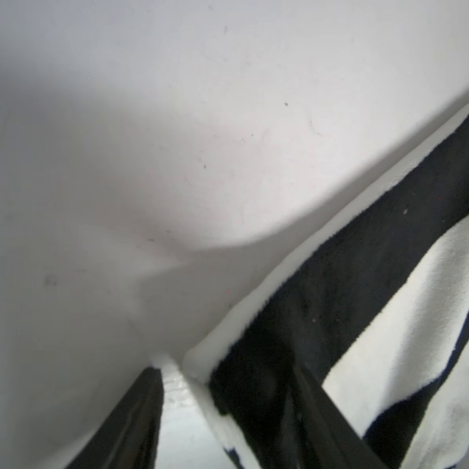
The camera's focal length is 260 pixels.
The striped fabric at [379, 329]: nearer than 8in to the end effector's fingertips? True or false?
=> true
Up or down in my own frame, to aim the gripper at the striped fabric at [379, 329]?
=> down
